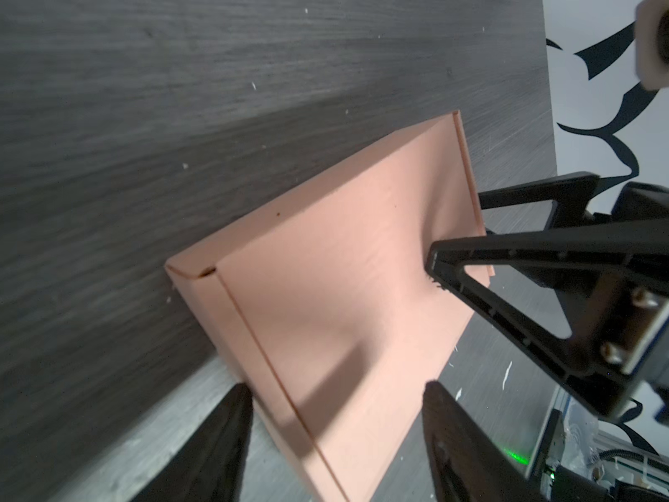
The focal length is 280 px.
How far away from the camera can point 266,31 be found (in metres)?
0.119

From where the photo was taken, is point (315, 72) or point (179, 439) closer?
point (179, 439)

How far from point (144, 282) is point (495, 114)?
1.053ft

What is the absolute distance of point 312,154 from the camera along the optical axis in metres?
0.138

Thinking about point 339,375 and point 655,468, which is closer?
point 339,375

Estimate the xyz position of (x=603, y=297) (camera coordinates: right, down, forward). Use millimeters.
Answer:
(94, 15, 98)

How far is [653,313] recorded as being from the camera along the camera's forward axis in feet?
0.282

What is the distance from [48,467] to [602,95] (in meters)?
0.646

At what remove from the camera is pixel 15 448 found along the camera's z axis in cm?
7.9

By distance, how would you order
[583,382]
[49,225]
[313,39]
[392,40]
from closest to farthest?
[49,225] < [583,382] < [313,39] < [392,40]

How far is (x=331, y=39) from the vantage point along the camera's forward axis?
142mm

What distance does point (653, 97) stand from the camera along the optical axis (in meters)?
0.377

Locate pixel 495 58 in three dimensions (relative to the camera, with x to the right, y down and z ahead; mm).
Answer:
(161, -180, 273)

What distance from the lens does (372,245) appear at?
106mm

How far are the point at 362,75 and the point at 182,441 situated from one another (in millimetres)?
182

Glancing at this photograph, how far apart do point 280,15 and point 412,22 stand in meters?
0.109

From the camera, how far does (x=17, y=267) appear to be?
0.253ft

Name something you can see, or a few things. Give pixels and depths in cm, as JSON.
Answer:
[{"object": "box", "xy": [336, 283], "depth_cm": 9.6}]
